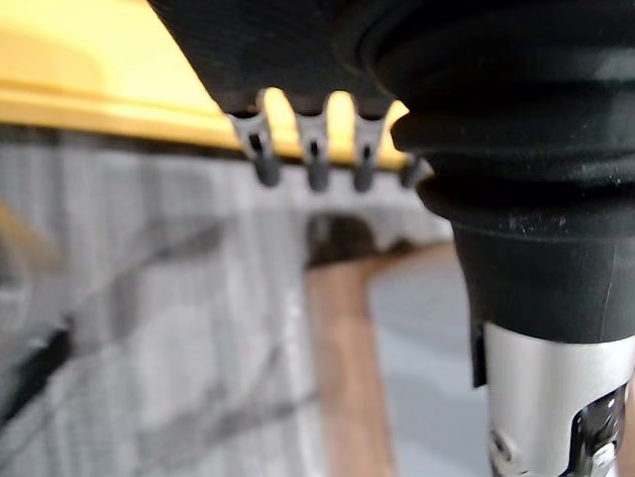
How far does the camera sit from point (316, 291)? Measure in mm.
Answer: The estimated depth of point (316, 291) from the camera is 568mm.
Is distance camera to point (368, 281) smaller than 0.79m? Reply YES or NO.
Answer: YES
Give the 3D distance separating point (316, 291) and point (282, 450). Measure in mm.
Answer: Going straight from point (316, 291) to point (282, 450) covers 294mm.
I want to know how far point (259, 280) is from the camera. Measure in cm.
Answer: In this image, the depth of point (259, 280) is roughly 58.1cm.
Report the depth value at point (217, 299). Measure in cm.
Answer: The camera sees point (217, 299) at a depth of 53.0cm.
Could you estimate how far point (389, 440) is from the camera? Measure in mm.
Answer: Point (389, 440) appears at a camera distance of 444mm.
